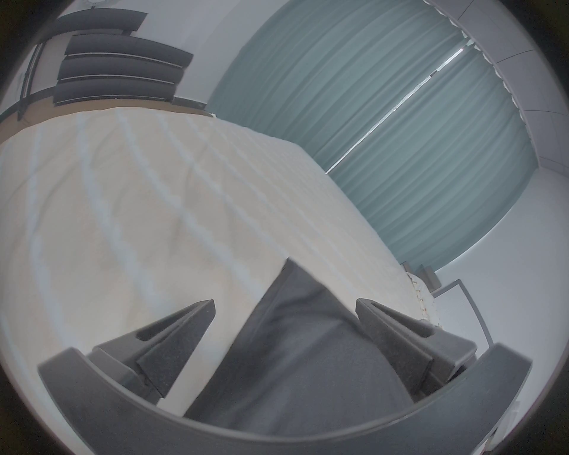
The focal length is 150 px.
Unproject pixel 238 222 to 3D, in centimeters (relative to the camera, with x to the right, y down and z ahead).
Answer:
(-6.4, -0.7, 20.8)

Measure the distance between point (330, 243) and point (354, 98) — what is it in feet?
4.581

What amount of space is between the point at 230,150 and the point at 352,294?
0.427 m

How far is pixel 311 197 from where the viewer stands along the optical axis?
0.488 m

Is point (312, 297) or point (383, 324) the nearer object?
point (383, 324)

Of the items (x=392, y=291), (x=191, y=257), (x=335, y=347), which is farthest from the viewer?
(x=392, y=291)

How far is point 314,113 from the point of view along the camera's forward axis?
3.840ft

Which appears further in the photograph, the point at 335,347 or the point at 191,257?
the point at 335,347

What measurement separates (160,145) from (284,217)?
25.7 centimetres

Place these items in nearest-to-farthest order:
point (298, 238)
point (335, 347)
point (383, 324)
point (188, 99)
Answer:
point (383, 324) → point (335, 347) → point (298, 238) → point (188, 99)

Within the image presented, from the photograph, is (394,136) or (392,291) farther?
(394,136)

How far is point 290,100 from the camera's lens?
3.878 ft

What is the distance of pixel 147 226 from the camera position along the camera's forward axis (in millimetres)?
120

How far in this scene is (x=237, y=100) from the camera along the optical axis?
1341 millimetres

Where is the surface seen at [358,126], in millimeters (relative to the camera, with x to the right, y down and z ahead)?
(640, -875, 1094)

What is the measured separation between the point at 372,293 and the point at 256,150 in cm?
53.6

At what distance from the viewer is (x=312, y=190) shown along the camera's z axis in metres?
0.553

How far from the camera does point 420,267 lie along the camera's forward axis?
140.6 centimetres

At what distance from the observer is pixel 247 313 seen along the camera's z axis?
0.456 feet

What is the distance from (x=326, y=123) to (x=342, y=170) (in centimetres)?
45.6

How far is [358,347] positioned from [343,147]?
141.9 centimetres

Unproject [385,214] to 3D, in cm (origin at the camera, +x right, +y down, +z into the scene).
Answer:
(97.4, -13.0, 131.3)

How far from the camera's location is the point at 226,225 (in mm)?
190
